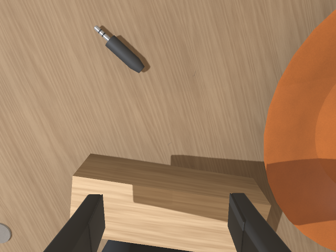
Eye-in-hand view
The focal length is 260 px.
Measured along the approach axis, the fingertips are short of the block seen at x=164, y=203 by 31 millimeters.
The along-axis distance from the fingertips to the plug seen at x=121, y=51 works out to 63 millimeters.
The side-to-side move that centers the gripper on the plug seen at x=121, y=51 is 32 millimeters left.
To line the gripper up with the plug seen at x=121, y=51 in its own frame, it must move 89 millimeters up.
